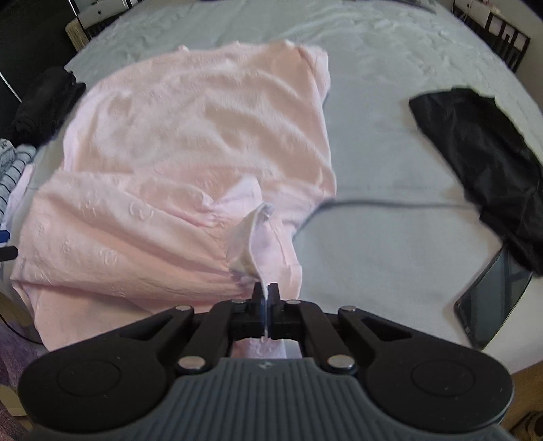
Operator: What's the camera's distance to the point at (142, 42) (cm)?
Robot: 54.9 cm.
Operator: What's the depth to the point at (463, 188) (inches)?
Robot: 10.6 in.
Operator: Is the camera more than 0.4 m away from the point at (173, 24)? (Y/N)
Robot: Y.
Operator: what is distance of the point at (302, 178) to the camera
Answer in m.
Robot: 0.278 m.
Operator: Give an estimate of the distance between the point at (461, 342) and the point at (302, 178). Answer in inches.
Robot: 10.4 in.
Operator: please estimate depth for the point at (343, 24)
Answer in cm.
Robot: 48.4 cm.
